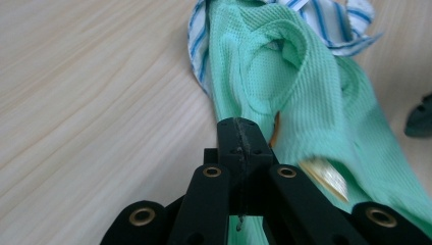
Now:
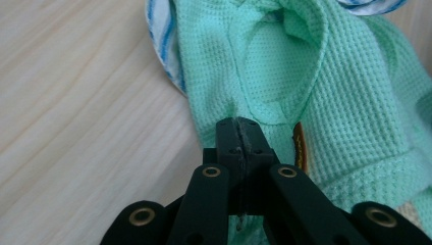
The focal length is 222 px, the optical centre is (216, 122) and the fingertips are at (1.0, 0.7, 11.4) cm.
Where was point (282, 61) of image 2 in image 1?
[276, 77]
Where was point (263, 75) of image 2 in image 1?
[260, 84]
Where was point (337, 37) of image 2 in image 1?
[313, 59]
